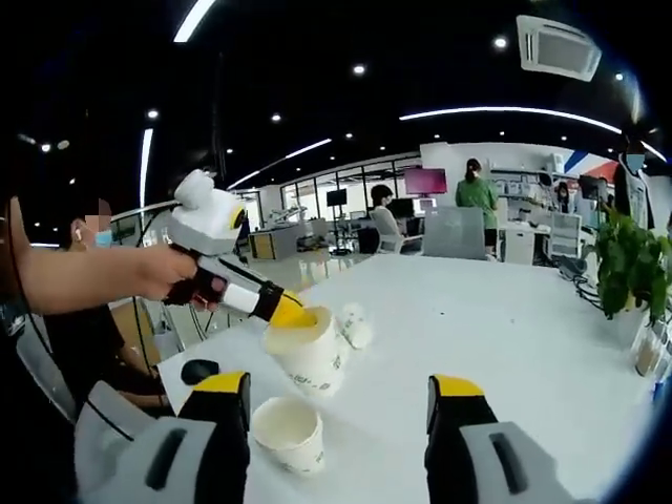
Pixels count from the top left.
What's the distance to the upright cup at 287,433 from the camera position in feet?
0.6 ft
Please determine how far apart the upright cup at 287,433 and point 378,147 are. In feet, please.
18.4 ft
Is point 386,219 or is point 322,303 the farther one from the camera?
point 386,219
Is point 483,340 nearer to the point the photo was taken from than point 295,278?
yes
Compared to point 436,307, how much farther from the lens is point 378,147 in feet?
13.6 ft
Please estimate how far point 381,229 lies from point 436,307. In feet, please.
6.4 ft
